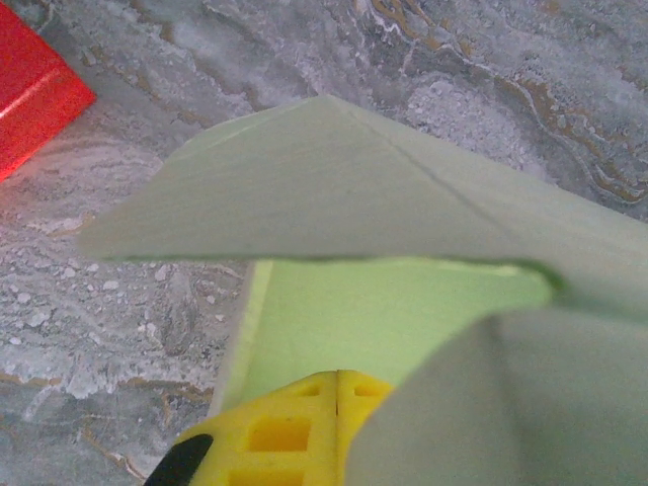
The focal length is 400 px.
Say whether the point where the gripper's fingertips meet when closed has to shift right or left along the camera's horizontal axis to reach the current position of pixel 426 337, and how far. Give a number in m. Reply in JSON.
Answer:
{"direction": "right", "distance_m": 0.025}

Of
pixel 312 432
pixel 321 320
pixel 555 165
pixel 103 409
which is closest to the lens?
pixel 312 432

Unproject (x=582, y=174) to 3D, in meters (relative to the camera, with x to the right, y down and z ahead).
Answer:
(0.114, -0.031, 0.177)

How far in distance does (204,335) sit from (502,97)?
0.151m

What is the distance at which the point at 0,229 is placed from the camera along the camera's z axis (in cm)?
11.9

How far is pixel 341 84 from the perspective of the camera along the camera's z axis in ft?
0.481

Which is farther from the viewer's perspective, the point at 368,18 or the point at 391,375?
the point at 368,18

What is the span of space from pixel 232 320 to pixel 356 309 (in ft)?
0.177

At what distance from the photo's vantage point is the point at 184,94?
0.132 metres

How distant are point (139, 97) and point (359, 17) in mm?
85

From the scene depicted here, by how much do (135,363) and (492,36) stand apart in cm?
18.5

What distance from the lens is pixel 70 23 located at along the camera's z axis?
0.404 ft

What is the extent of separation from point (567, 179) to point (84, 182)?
0.190 m

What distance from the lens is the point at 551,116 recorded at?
0.172 m

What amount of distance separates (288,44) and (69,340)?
0.124 metres

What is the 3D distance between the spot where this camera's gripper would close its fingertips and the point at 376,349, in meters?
0.018

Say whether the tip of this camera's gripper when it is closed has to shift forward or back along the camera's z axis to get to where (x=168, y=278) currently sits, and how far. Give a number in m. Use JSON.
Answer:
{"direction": "forward", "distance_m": 0.039}

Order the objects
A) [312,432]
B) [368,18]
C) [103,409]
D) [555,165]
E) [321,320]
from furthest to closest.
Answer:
[555,165], [368,18], [103,409], [321,320], [312,432]

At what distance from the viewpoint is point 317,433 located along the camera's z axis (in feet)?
0.207

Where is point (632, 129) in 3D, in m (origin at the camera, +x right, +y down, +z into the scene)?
(0.142, -0.054, 0.184)

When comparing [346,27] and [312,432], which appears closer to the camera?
[312,432]

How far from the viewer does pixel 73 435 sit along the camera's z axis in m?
0.125

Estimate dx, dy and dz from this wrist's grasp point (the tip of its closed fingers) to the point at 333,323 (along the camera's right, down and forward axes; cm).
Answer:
(0.0, -1.4, 1.0)

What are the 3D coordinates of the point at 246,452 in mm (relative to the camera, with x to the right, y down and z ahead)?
(-13, 32, 60)

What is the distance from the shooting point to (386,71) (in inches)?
5.96

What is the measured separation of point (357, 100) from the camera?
0.149 metres

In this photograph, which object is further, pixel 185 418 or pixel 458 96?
pixel 458 96
